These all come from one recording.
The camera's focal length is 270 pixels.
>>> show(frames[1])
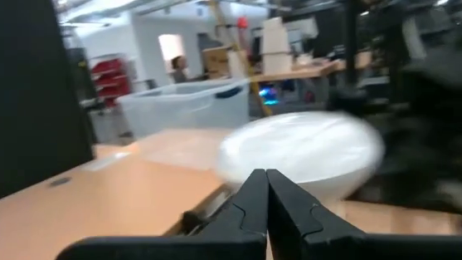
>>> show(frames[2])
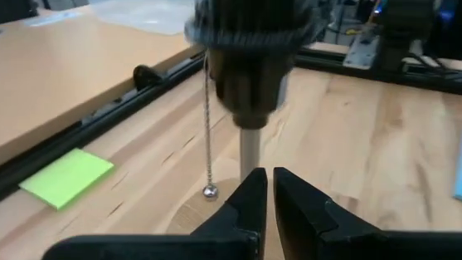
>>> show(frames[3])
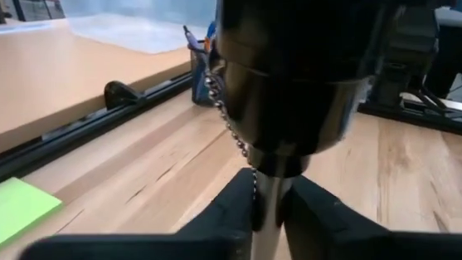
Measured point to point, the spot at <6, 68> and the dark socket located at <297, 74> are 67.9 centimetres apart.
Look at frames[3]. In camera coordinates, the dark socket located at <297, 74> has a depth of 5.7 centimetres.
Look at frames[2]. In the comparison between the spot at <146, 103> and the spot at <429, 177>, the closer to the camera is the spot at <429, 177>.
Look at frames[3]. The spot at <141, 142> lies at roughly 36.2 centimetres from the camera.
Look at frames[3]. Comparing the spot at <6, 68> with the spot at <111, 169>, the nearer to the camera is the spot at <111, 169>.
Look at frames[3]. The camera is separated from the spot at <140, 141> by 36.6 centimetres.
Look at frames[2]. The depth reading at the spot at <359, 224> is 6.1 centimetres.
